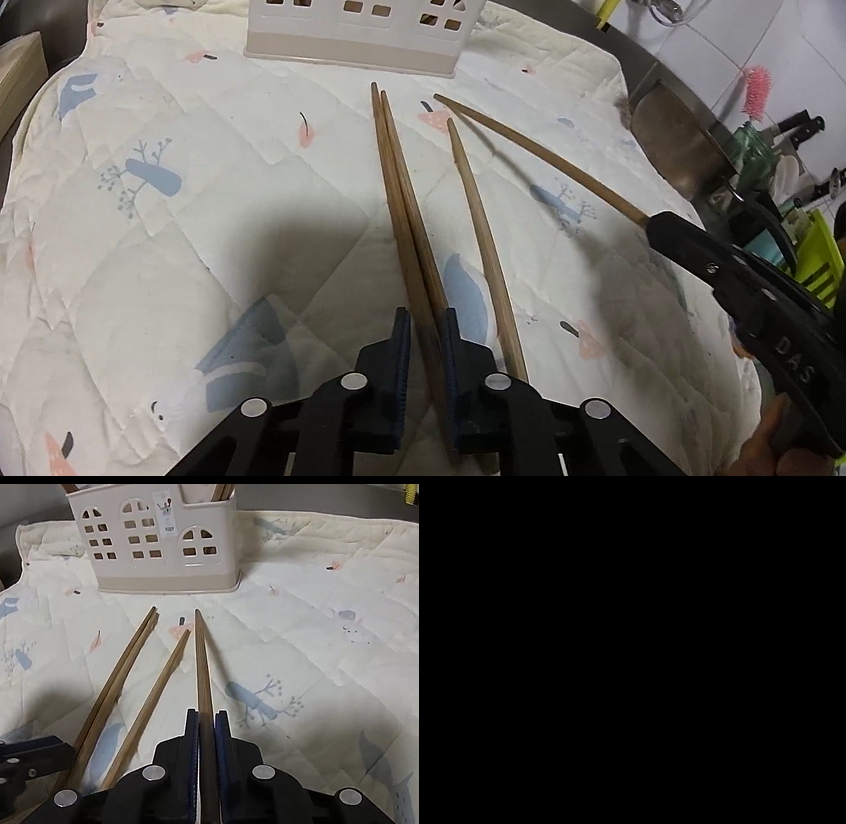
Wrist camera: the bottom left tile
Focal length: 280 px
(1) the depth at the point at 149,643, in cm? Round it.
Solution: About 27 cm.
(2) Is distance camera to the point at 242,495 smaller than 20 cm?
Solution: No.
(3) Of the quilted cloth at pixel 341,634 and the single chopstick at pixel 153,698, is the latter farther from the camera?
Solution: No.
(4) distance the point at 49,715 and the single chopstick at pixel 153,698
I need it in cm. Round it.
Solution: About 10 cm.
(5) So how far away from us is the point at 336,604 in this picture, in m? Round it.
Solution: About 0.28 m.
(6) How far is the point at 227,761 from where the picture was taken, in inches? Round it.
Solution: About 3 in.
